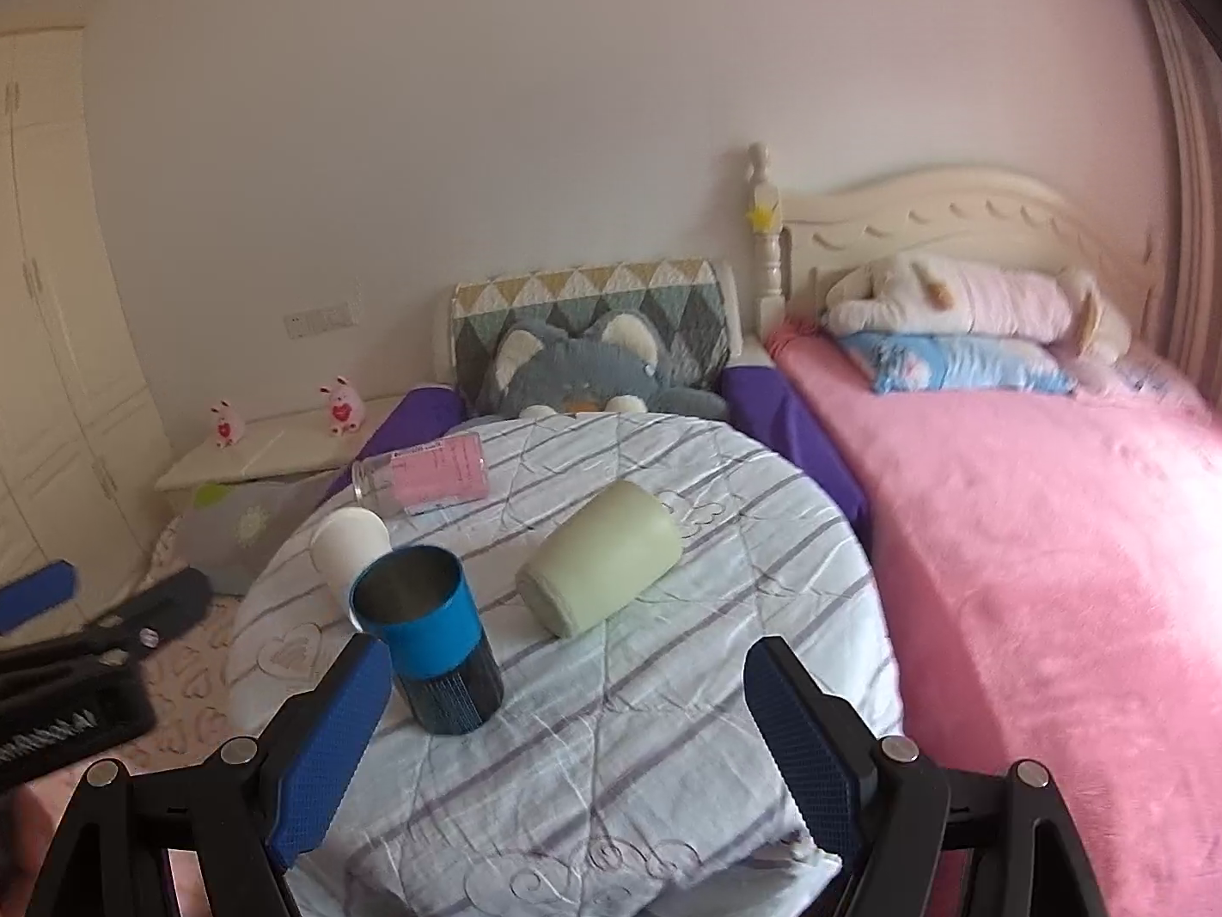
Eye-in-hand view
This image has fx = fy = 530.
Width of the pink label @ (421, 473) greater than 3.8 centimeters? yes
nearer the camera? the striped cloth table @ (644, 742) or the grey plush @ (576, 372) striped cloth table
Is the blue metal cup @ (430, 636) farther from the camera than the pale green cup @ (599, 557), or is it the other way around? pale green cup
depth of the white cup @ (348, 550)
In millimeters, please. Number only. 400
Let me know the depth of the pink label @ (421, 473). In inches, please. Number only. 20.0
